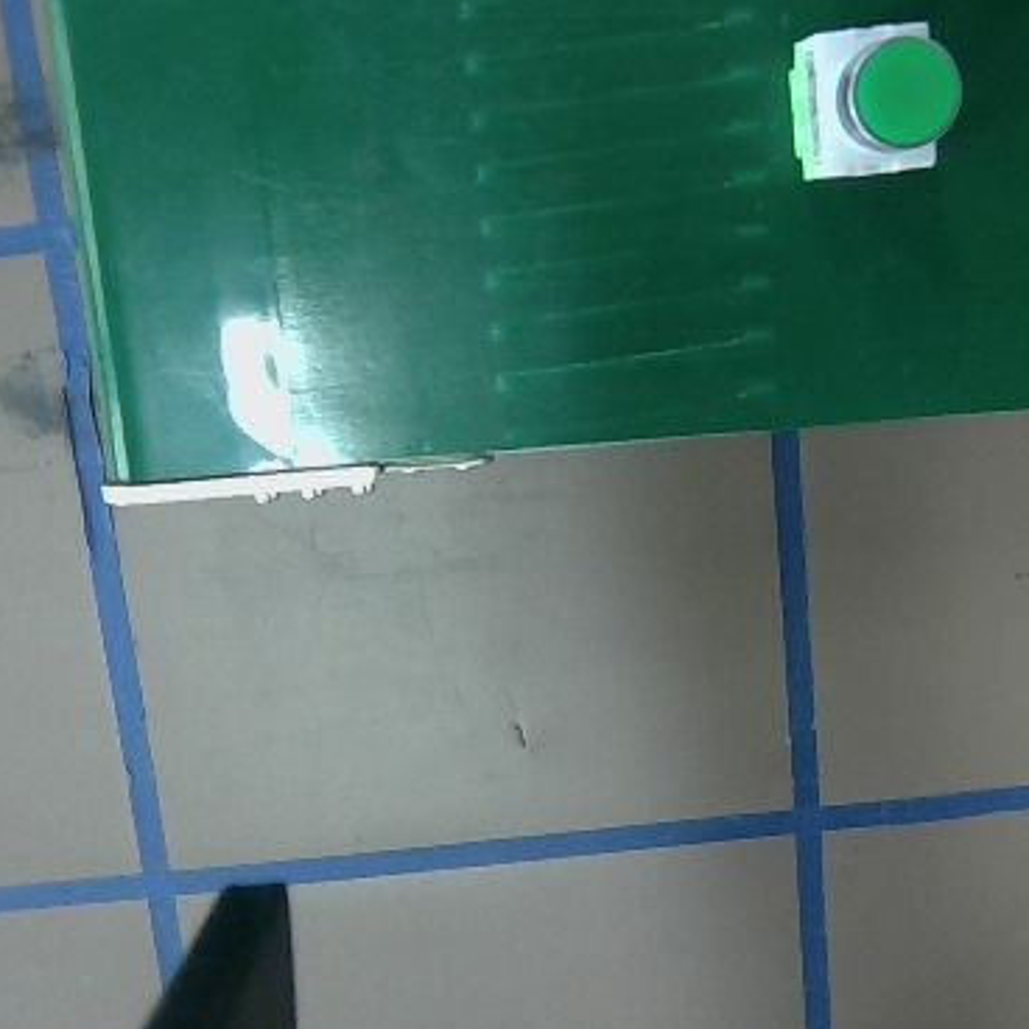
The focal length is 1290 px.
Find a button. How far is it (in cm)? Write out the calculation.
Pixel: (884, 99)
Endpoints: (905, 34), (905, 149)
Span in the image = 149 - 34 = 115 px
True span ~ 3.0 cm
Distance = focal length * true span / span in the image = 1290 * 3.0 / 115 = 33.7 cm
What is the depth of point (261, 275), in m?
0.382
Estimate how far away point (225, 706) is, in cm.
47.7
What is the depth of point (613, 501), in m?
0.465
